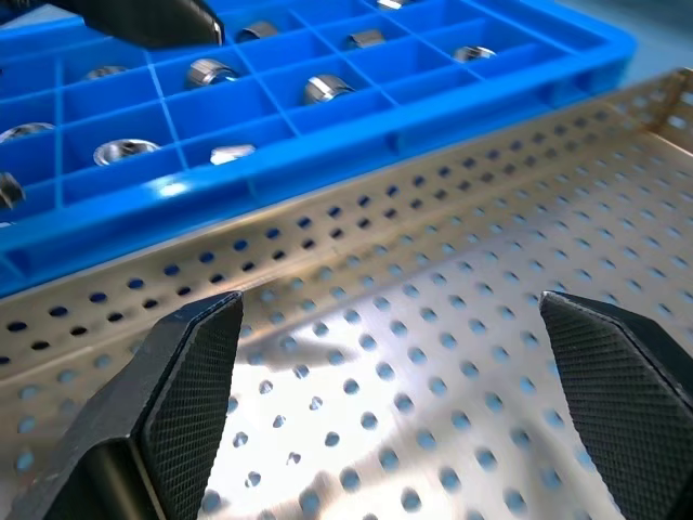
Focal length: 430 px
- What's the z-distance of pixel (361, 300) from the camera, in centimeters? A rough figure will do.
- around 20 centimeters
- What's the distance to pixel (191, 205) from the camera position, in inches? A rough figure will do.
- around 7 inches
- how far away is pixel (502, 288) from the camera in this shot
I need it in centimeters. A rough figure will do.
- around 20 centimeters
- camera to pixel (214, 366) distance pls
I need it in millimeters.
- around 80 millimeters
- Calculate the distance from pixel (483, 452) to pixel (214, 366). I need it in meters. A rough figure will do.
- around 0.11 meters
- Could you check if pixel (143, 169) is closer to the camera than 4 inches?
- no
